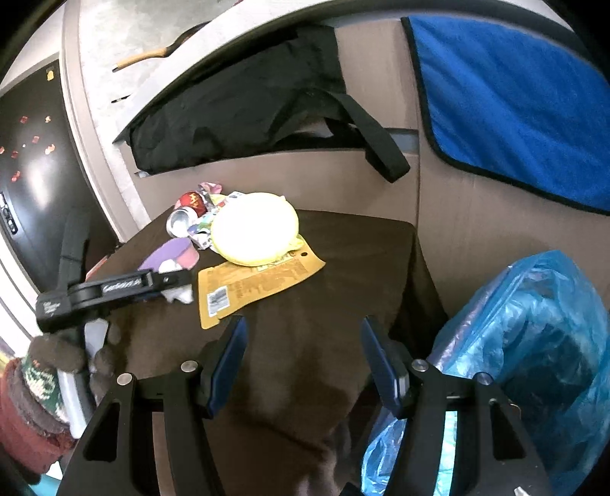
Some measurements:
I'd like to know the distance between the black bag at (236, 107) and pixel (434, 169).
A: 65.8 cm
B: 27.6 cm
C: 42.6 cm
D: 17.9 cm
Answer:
B: 27.6 cm
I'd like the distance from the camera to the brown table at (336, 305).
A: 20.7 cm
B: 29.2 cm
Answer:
A: 20.7 cm
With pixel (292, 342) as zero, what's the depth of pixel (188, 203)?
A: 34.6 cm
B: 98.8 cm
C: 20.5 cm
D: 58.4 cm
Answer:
C: 20.5 cm
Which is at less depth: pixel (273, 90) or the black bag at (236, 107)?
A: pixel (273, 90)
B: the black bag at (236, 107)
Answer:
A: pixel (273, 90)
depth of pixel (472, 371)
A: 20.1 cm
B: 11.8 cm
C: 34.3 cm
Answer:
B: 11.8 cm
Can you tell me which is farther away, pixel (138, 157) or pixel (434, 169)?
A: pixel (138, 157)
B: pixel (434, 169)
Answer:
A: pixel (138, 157)
